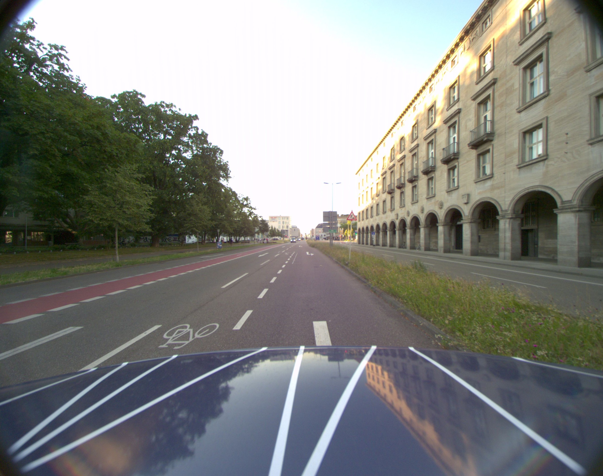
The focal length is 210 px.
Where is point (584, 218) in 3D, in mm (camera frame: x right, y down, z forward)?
(15106, -1164, 11362)

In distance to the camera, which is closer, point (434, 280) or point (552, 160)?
point (434, 280)

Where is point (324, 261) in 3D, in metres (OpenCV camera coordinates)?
(1.51, 1.45, 14.79)

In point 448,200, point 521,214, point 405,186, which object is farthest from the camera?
point 405,186

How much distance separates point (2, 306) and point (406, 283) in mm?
11455

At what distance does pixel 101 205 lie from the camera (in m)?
13.2

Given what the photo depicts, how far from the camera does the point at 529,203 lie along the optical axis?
17.2 m

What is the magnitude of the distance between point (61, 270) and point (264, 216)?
178 feet

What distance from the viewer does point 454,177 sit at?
2121cm

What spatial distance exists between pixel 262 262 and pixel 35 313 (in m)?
10.9

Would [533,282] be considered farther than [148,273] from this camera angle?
No

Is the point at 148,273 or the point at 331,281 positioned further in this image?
the point at 148,273

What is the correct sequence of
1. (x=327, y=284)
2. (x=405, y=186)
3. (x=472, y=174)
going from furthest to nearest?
(x=405, y=186) > (x=472, y=174) > (x=327, y=284)

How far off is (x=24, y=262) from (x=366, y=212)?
165 ft

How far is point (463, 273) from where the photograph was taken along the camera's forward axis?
417 inches

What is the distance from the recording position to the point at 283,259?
55.8ft

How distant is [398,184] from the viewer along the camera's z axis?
32.3m

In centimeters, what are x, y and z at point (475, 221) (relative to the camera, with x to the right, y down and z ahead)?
(1514, -162, 1858)

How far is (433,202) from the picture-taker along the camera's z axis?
24.3m

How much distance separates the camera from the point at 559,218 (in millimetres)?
12167

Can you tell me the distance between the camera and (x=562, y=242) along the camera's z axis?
1200 cm

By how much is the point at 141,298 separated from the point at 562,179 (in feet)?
69.1

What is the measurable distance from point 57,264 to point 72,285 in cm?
917
